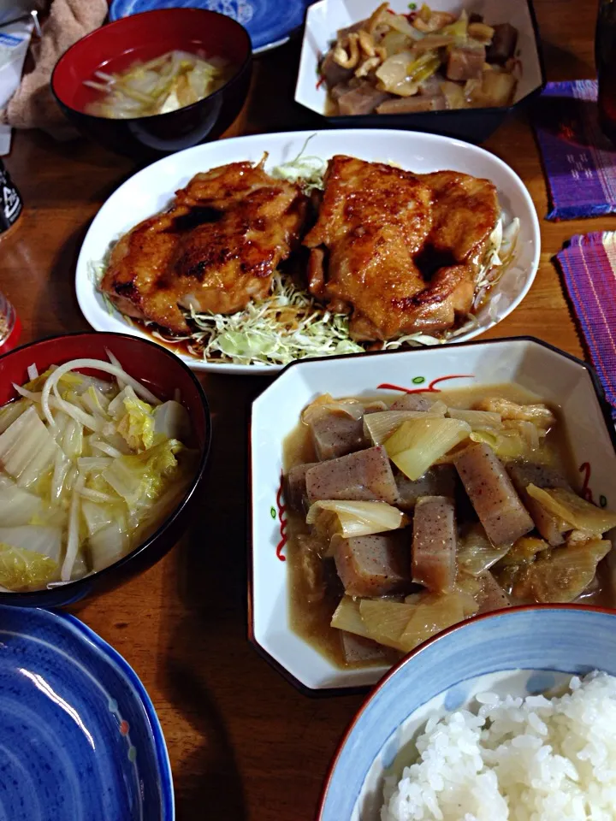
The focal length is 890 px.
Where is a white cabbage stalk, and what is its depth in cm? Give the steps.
Position in the image: (359, 516)
Opposite edges: (308, 511), (406, 521)
Size in pixels = √((406 - 308)² + (521 - 511)²) = 99 px
Actual size ≈ 4.2 cm
Distance = focal length · actual size / size in pixels = 890 · 4.2 / 99 = 37.8 cm
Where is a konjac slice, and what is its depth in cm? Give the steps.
Position in the image: (493, 494)
Opposite edges: (467, 446), (515, 540)
Size in pixels = √((515 - 467)² + (540 - 446)²) = 106 px
Actual size ≈ 4.4 cm
Distance = focal length · actual size / size in pixels = 890 · 4.4 / 106 = 36.9 cm
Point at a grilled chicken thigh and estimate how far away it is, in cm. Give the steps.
Position in the image: (207, 246)
Opposite edges: (115, 303), (299, 190)
Size in pixels = √((299 - 115)² + (303 - 190)²) = 216 px
Actual size ≈ 12.0 cm
Distance = focal length · actual size / size in pixels = 890 · 12.0 / 216 = 49.4 cm
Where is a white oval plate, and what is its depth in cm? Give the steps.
Position in the image: (284, 149)
Opposite edges: (92, 224), (527, 193)
Size in pixels = √((527 - 92)² + (224 - 193)²) = 436 px
Actual size ≈ 26.3 cm
Distance = focal length · actual size / size in pixels = 890 · 26.3 / 436 = 53.7 cm
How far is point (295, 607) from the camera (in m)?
0.383
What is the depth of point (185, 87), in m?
0.577
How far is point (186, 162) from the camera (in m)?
0.556
